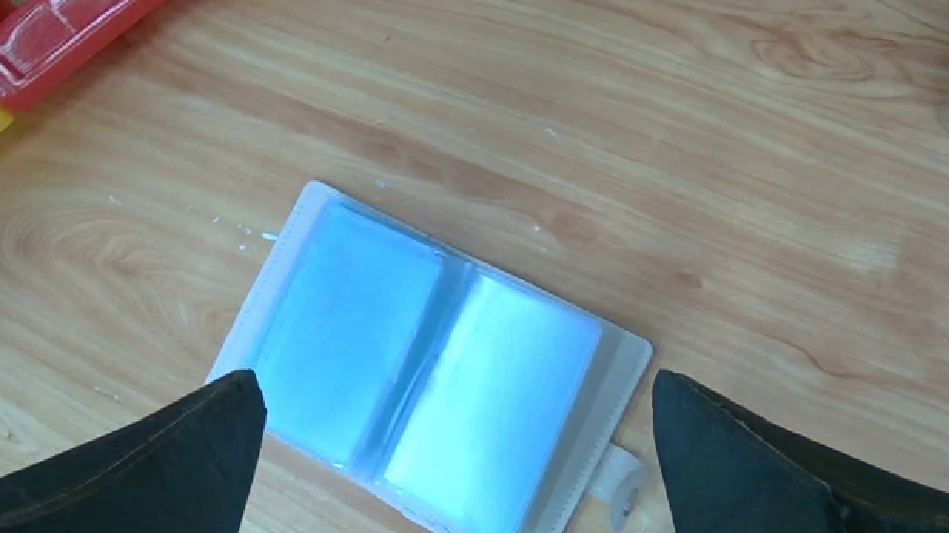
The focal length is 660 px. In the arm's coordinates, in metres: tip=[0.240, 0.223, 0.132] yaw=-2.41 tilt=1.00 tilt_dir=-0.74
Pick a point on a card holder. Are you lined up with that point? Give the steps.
Card holder: pixel (447, 382)
Where the gripper would land if lowered vertically: (486, 389)
Error right in the image ≈ -0.015 m
Error up in the image ≈ 0.003 m
Image right, in the arm's axes = (cos(yaw), sin(yaw)) = (cos(-2.41), sin(-2.41)) = (-0.744, -0.668)
Image up, in the arm's axes = (-sin(yaw), cos(yaw)) = (0.668, -0.744)
Move = error right × image right + error up × image up = -0.015 × (-0.744, -0.668) + 0.003 × (0.668, -0.744) = (0.013, 0.008) m
New position = tip + move = (0.240, 0.223) + (0.013, 0.008) = (0.253, 0.231) m
Distance to move = √(0.013² + 0.008²) = 0.015 m
Lined up (within 0.02 m)? 0.015 < 0.02, so yes
